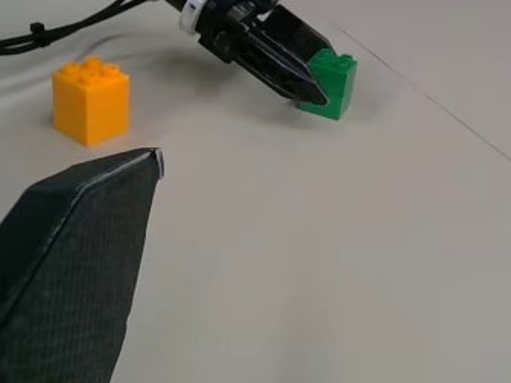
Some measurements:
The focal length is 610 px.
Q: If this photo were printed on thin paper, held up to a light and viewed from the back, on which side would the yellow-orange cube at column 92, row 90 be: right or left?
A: right
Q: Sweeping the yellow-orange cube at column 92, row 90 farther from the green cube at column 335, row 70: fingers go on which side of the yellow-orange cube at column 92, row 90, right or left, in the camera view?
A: right
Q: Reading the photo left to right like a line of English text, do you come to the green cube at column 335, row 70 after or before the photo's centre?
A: after
